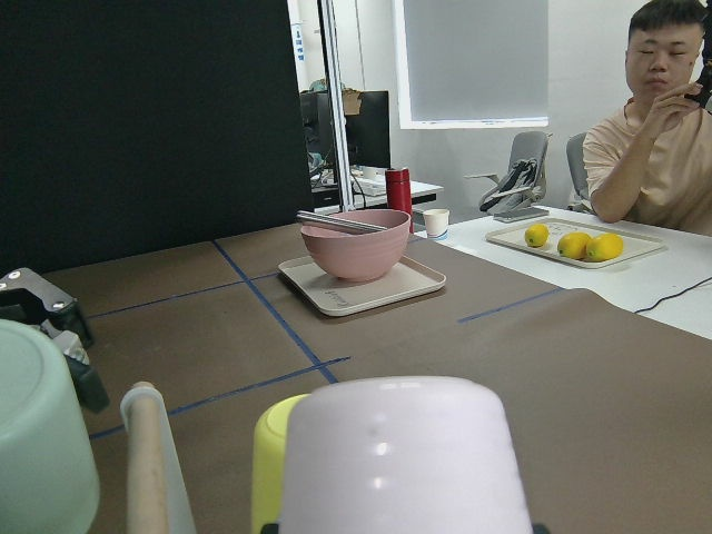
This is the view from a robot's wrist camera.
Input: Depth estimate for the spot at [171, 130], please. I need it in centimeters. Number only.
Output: 126.3
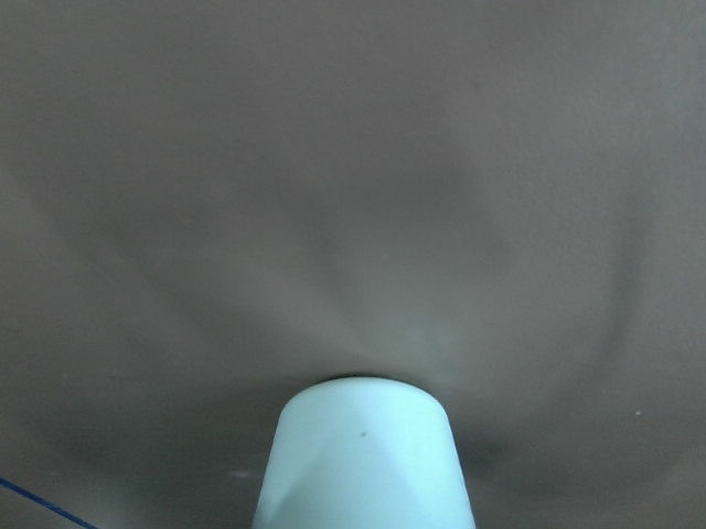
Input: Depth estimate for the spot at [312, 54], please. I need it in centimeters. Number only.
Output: 8.6
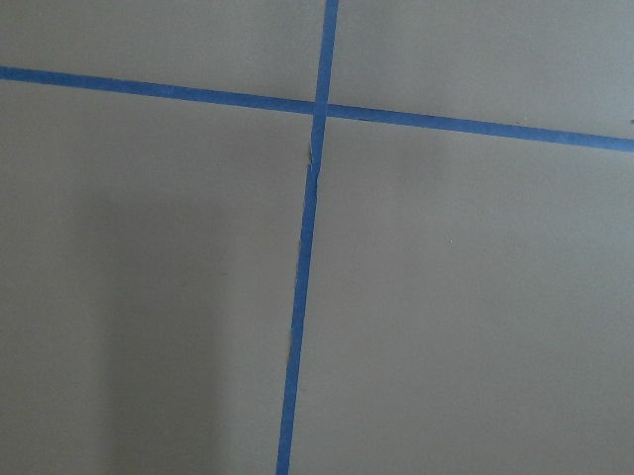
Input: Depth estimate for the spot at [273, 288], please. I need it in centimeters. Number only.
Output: 36.5
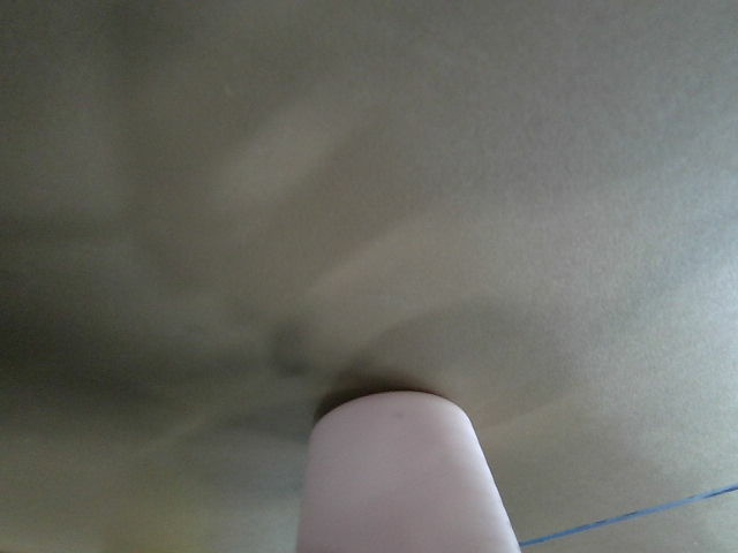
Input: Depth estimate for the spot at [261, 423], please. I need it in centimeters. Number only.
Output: 18.6
